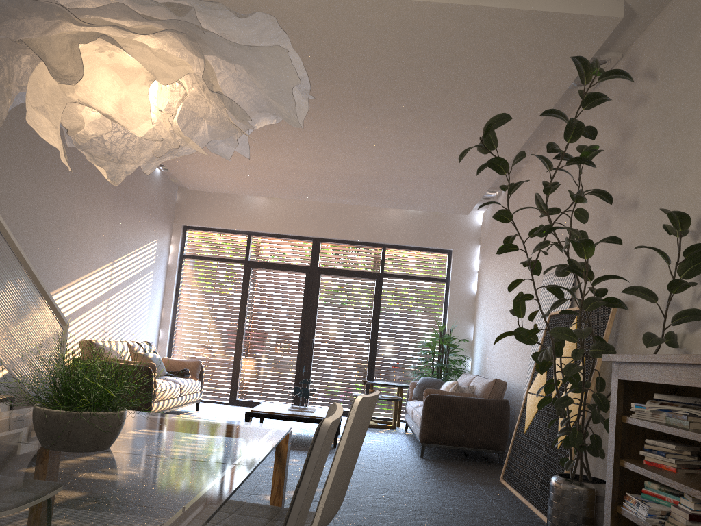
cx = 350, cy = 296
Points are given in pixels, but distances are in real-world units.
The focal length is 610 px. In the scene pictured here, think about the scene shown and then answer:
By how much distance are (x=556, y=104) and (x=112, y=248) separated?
5594 mm

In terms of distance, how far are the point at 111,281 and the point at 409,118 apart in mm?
4439

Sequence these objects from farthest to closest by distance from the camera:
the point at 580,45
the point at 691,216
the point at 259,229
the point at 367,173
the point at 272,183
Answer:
the point at 259,229, the point at 272,183, the point at 367,173, the point at 580,45, the point at 691,216

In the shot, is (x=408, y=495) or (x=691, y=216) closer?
(x=691, y=216)

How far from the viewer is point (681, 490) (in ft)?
8.62

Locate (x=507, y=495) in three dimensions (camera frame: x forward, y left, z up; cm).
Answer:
(499, -129, -164)

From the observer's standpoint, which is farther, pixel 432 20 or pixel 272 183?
pixel 272 183

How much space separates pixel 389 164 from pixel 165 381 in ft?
12.6

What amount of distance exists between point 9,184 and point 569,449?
5197mm

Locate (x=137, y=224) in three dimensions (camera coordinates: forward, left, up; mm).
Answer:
(8607, 3028, 1013)

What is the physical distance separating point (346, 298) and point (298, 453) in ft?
14.5

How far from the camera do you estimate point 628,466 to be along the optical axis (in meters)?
3.14

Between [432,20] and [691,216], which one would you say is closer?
[691,216]

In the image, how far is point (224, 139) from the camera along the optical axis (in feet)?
6.63

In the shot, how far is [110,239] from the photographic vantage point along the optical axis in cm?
776

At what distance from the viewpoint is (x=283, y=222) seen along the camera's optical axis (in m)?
10.1

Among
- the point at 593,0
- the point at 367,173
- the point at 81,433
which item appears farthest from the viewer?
the point at 367,173

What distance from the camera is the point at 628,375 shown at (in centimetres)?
318

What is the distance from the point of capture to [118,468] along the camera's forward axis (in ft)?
4.73

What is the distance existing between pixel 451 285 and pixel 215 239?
13.3 ft

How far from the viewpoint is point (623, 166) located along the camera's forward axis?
14.8 feet

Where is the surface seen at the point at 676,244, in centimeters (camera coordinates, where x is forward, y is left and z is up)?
(363, -195, 31)

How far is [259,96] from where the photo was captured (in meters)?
1.82
